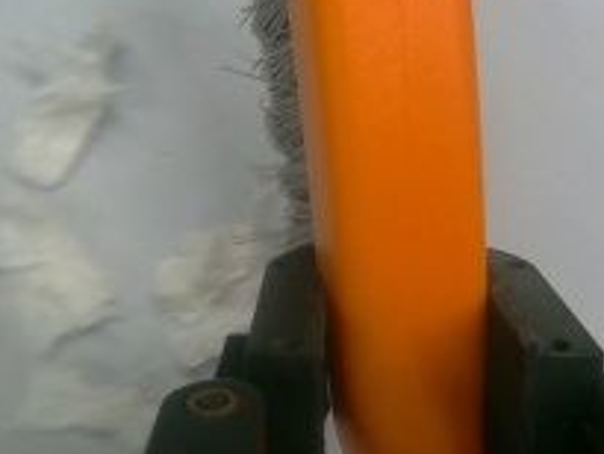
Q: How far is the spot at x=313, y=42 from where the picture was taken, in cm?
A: Somewhere near 8.3 centimetres.
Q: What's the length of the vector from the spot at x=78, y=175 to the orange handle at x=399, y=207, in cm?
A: I'd say 12.8 centimetres.
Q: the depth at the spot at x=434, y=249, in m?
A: Approximately 0.083 metres.
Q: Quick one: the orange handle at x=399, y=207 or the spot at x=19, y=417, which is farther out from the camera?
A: The spot at x=19, y=417 is further away.
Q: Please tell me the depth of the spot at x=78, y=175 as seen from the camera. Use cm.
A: Approximately 18.5 centimetres.
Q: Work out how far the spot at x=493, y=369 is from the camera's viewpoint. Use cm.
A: Looks like 8.3 centimetres.
